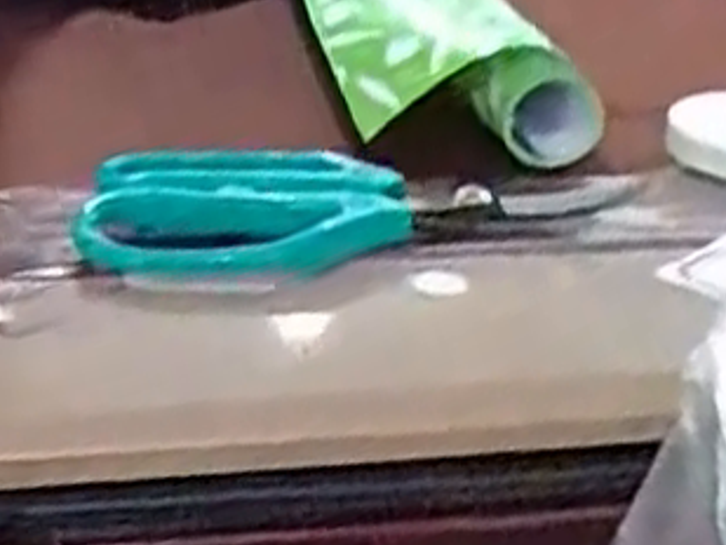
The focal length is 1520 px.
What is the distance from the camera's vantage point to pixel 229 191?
38.5cm

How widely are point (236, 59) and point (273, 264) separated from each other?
0.26m

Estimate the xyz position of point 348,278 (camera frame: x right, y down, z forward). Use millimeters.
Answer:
(-4, 1, 381)

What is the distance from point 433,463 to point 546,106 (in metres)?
0.17

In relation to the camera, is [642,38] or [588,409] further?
[642,38]

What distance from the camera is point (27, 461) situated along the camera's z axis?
0.30 metres

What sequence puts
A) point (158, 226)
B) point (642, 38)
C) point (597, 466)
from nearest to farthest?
point (597, 466) < point (158, 226) < point (642, 38)

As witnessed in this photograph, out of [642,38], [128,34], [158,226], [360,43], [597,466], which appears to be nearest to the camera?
[597,466]

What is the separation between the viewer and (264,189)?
0.39 m

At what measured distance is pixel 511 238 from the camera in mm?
396

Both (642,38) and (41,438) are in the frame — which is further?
(642,38)

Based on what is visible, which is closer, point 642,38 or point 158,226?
point 158,226

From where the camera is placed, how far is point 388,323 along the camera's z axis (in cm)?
37.1

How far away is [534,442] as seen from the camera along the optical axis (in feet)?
1.07

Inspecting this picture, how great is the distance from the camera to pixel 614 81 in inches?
29.48

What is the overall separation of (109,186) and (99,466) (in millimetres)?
107

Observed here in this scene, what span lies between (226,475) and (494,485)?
57mm

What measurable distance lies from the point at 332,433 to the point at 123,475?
4.4cm

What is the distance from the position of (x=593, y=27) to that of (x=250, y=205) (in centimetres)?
40.6

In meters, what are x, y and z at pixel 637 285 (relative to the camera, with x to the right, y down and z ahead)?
(0.066, 0.003, 0.377)

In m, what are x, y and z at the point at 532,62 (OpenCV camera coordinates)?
(0.048, -0.060, 0.444)

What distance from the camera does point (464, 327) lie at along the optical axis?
14.38 inches

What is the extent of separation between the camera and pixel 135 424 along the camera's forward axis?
30.7cm
